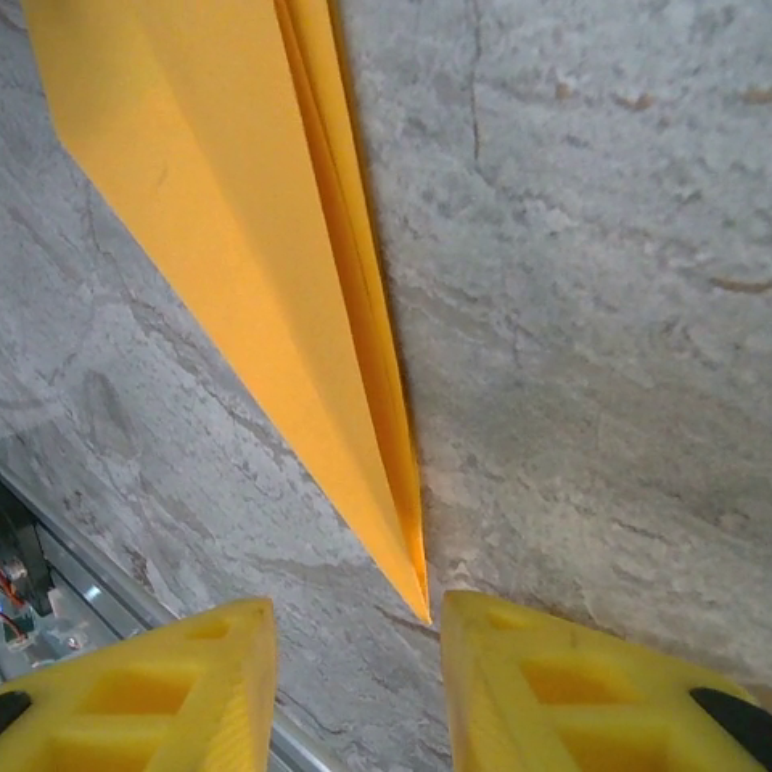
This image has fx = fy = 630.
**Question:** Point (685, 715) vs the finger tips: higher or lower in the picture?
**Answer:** lower

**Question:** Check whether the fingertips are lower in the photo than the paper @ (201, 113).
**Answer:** yes

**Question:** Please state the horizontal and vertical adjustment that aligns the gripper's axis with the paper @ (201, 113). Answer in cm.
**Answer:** left 2.7 centimetres, up 6.9 centimetres

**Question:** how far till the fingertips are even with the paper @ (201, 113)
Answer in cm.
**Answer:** around 4.9 centimetres

